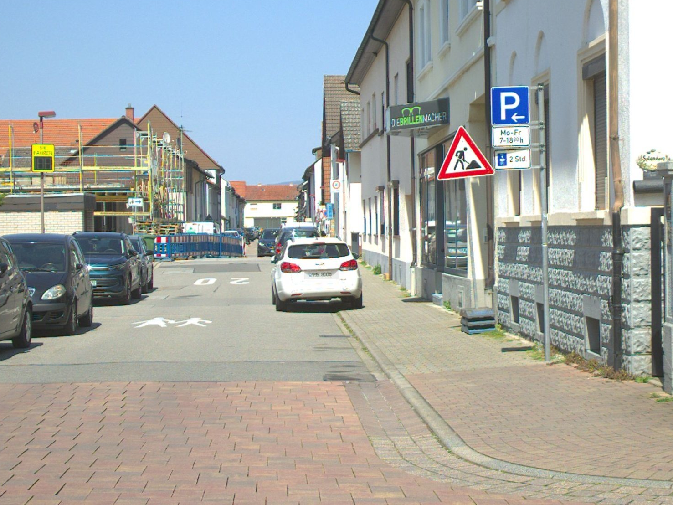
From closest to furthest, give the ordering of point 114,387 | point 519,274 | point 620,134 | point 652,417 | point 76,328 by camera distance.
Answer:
point 652,417 < point 620,134 < point 114,387 < point 519,274 < point 76,328

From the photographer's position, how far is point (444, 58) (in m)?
33.4

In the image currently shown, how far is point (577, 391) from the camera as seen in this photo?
1413cm

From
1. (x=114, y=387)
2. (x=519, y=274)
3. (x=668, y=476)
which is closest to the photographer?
(x=668, y=476)

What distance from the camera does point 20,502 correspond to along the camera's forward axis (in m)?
8.80

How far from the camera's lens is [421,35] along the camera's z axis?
127 feet

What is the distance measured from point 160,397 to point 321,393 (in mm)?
1678

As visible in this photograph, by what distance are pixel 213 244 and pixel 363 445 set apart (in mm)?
55974

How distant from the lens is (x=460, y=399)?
14.4 metres

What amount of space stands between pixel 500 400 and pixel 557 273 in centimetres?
522

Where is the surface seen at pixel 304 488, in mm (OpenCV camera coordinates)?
(-190, 1396, 9311)

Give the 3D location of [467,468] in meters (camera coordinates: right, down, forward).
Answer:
(0.86, 1.40, 10.20)

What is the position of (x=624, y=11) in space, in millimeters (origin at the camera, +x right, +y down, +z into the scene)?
(2732, -2267, 14796)

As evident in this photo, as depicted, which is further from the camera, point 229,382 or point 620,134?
point 229,382

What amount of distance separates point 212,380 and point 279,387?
0.99 m

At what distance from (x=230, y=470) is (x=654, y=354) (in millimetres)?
5353

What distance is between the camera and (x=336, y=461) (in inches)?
420

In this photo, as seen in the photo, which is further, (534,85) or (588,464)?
(534,85)

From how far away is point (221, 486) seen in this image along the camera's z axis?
9.47 meters

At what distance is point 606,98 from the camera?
53.7 ft

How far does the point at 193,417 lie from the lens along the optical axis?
43.9 ft

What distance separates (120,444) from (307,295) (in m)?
19.8

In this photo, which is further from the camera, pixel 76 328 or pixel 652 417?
pixel 76 328
